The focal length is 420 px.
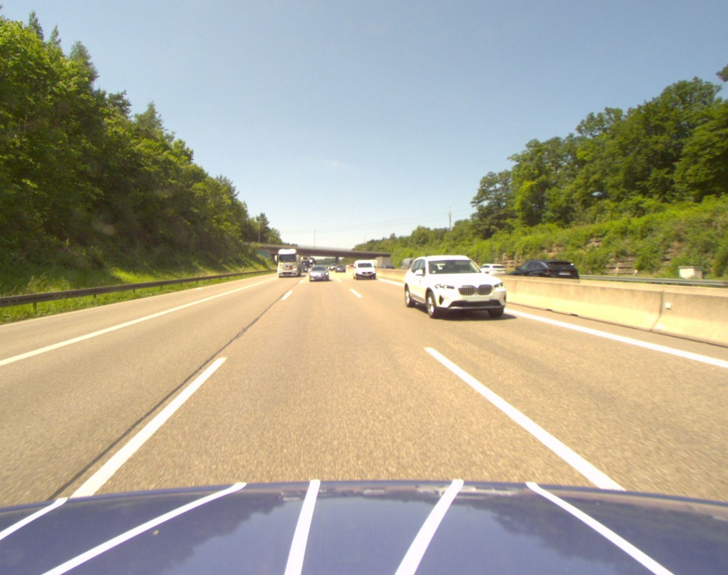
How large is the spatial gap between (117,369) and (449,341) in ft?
20.2

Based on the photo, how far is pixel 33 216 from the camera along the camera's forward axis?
26.2 metres

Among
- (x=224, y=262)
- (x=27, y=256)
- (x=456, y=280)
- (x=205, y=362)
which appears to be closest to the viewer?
(x=205, y=362)

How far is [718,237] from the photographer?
34.7 meters

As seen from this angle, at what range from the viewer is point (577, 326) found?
34.7 ft

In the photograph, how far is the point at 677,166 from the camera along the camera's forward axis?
6270 cm

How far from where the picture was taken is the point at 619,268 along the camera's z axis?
1765 inches

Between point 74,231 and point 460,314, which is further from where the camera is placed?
point 74,231

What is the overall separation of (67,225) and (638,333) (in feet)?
118

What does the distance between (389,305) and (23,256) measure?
1993 cm

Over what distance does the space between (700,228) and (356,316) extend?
3598 centimetres

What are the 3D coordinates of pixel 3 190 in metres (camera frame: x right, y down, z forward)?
(-20.96, -5.56, 21.80)

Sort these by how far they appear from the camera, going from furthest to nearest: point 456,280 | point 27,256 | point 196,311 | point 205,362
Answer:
1. point 27,256
2. point 196,311
3. point 456,280
4. point 205,362

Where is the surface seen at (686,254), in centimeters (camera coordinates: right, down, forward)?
(2506, -275, 3683)

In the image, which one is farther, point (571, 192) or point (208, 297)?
point (571, 192)

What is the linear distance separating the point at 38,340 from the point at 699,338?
1352cm

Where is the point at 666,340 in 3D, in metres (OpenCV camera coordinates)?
(5.45, 0.95, 8.58)

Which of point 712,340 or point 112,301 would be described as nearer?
point 712,340

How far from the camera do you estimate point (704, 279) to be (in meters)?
35.2

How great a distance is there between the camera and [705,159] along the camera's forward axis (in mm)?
50282

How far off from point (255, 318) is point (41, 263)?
1545cm

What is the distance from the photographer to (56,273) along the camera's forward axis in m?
19.8

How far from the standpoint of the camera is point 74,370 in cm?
662
